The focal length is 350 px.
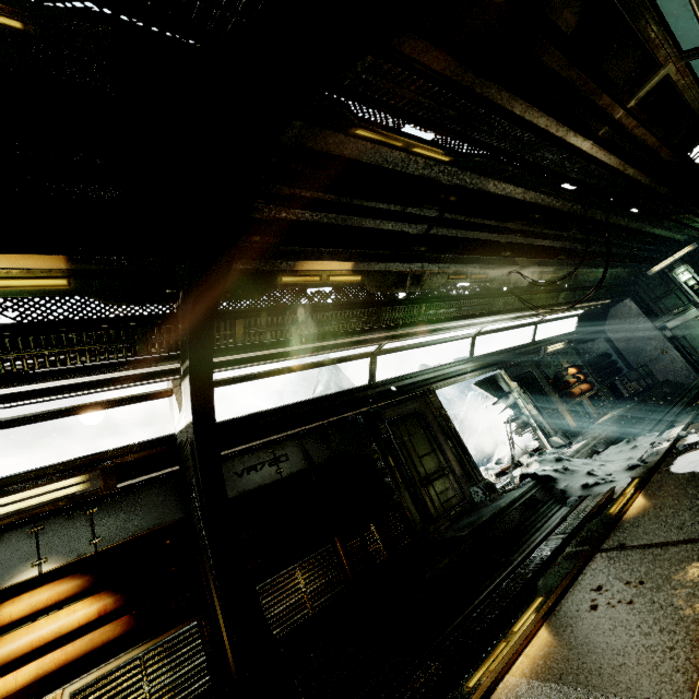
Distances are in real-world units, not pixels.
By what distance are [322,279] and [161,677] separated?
5.24 metres

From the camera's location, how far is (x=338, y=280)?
5.21m

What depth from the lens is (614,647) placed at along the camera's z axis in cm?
274

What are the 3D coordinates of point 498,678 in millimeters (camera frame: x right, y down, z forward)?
(1276, 2817, 2990)

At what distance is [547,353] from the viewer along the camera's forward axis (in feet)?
40.8

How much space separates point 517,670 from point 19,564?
5.30 meters

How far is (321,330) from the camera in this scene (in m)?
5.43

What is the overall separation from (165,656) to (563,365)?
13.5m

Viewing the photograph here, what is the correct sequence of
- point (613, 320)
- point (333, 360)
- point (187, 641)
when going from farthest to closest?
1. point (613, 320)
2. point (333, 360)
3. point (187, 641)

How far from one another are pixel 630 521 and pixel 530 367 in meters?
7.30

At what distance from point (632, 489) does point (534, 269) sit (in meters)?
5.32

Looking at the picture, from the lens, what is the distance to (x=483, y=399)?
88.4 feet

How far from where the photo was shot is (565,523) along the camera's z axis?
562 centimetres

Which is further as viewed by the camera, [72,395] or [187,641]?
[187,641]

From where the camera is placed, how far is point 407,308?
6.46 meters

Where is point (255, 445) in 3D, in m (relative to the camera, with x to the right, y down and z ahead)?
(-1.60, 1.62, 5.93)

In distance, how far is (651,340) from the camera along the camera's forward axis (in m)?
14.8

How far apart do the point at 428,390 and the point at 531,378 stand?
15.5 feet

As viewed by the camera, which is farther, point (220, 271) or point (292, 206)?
point (292, 206)

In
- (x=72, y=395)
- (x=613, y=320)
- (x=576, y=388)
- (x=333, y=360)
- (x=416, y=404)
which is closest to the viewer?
(x=72, y=395)

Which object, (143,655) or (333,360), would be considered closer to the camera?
(143,655)

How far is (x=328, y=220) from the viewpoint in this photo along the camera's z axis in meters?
4.51

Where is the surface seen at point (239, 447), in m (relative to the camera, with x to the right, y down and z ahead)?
(-1.81, 1.61, 5.75)
